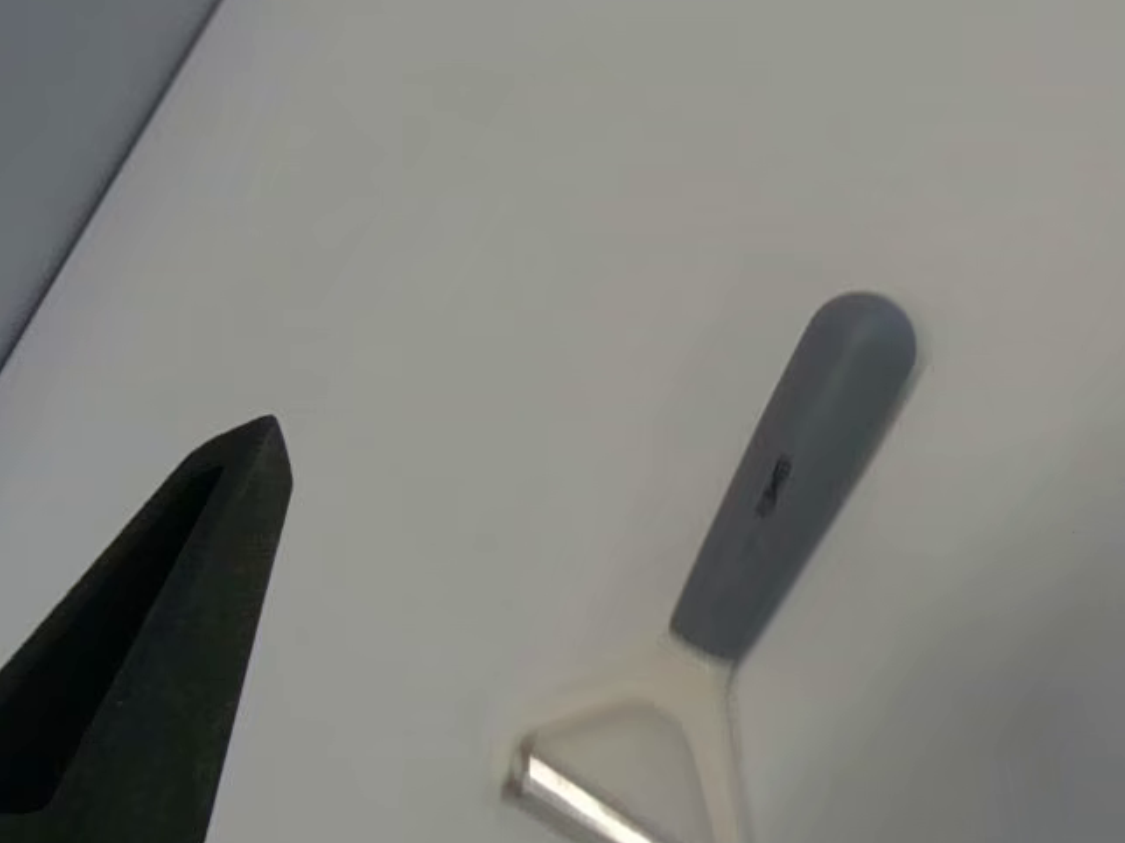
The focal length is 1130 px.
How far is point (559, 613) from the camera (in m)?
0.279
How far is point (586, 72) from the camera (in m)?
0.274
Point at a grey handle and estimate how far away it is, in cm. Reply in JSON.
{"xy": [824, 418], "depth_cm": 23.4}
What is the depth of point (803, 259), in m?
0.258
